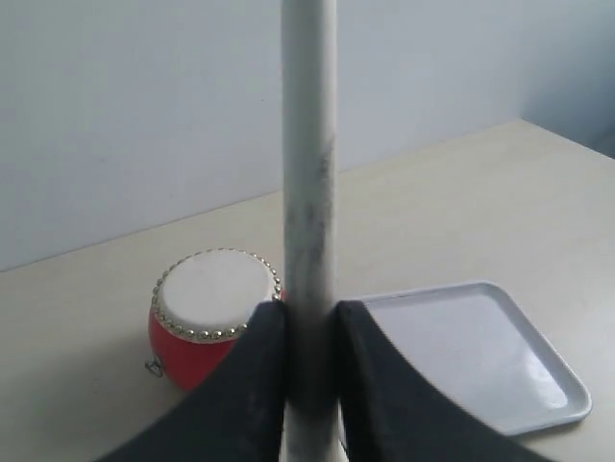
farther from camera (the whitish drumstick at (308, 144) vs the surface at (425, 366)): The surface at (425, 366)
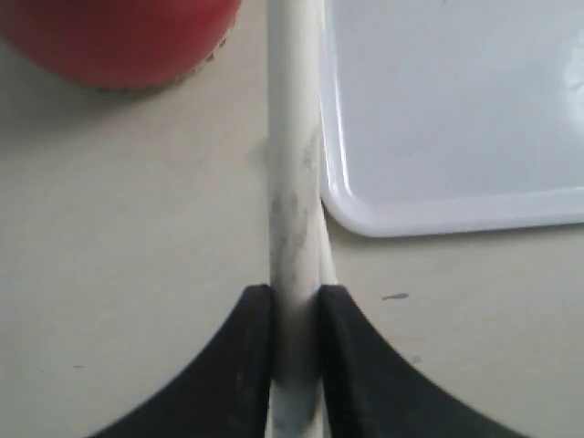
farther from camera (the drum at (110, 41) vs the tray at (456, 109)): The tray
